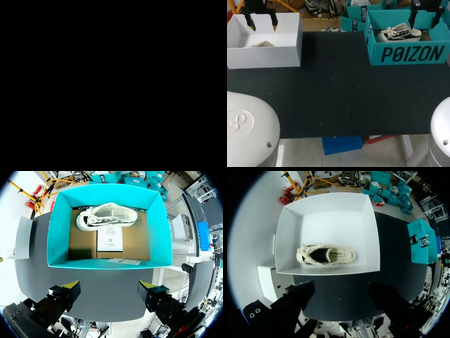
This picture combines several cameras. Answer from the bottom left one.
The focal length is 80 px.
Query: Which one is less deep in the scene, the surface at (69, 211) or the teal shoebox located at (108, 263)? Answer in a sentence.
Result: The teal shoebox located at (108, 263) is closer.
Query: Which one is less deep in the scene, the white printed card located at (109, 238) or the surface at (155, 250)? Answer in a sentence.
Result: The surface at (155, 250) is closer.
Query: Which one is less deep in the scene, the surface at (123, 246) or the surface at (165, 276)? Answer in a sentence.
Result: The surface at (123, 246) is closer.
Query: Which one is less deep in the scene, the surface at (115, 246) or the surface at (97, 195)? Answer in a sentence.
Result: The surface at (97, 195) is closer.
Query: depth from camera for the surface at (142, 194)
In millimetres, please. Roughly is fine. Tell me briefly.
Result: Close to 226 mm.
